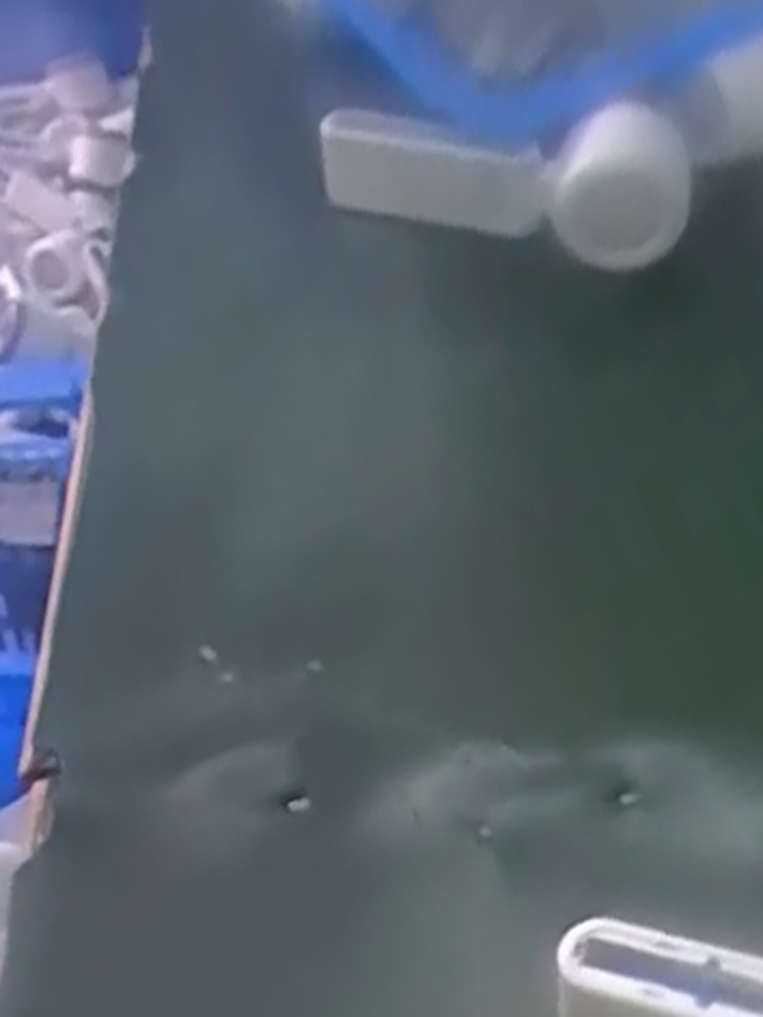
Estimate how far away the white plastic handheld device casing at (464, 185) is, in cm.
65.8
